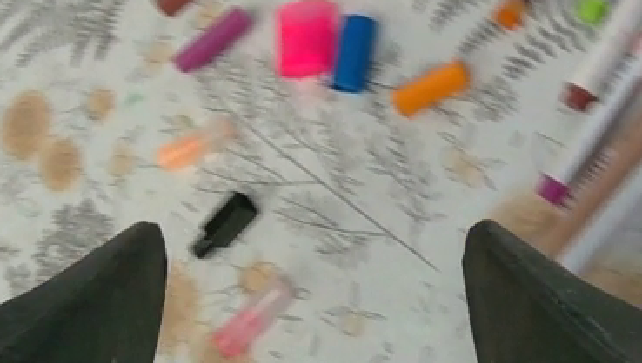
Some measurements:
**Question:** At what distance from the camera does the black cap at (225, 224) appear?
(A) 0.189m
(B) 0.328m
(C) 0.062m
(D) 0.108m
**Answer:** (B) 0.328m

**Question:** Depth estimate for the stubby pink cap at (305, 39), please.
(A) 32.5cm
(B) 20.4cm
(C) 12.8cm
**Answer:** (A) 32.5cm

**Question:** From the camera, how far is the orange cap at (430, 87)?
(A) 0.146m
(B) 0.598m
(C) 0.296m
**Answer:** (C) 0.296m

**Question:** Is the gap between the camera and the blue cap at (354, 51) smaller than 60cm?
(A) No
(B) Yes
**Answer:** (B) Yes

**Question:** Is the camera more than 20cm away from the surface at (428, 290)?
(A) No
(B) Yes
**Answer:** (B) Yes

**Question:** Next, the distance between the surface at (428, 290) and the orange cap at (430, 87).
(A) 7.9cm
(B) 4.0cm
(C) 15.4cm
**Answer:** (A) 7.9cm

